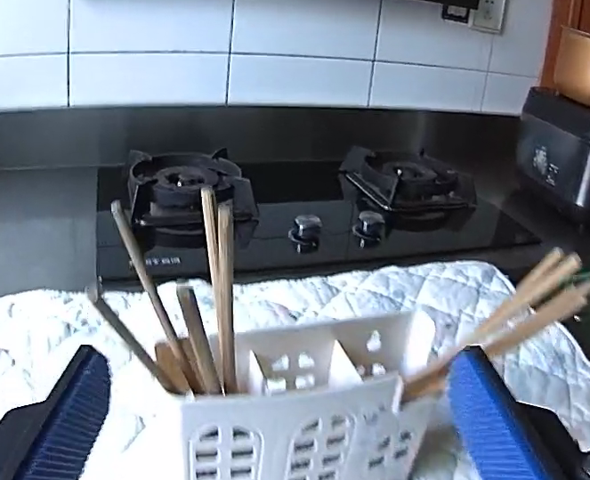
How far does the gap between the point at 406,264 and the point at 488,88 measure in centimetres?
71.6

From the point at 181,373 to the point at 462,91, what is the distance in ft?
3.782

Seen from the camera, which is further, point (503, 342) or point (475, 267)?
point (475, 267)

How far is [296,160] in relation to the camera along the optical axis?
1183 millimetres

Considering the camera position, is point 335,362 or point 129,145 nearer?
point 335,362

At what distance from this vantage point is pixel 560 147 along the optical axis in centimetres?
99.3

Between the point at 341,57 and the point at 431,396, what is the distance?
0.929 meters

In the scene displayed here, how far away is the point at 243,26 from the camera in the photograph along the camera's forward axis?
1047mm

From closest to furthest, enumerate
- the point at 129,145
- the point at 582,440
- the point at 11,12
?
the point at 582,440 → the point at 11,12 → the point at 129,145

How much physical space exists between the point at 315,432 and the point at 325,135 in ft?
3.046

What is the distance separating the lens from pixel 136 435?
1.418ft

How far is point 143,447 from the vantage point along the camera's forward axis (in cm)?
42.0

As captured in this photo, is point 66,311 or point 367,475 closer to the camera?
point 367,475

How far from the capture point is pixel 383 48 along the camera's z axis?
116.5 cm

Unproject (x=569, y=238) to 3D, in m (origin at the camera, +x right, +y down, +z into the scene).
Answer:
(0.522, 0.002, 0.951)

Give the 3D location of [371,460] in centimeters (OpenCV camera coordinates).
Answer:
(5.5, 15.7, 36.7)

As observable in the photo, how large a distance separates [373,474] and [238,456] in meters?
0.116

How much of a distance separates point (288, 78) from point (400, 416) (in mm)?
905

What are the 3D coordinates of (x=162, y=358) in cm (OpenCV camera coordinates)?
(-8.0, 7.2, 32.2)

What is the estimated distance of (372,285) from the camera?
0.693 m

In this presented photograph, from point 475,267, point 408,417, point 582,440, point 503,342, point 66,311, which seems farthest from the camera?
point 475,267

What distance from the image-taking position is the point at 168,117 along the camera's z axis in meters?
1.061

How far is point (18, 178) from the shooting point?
94.7 cm
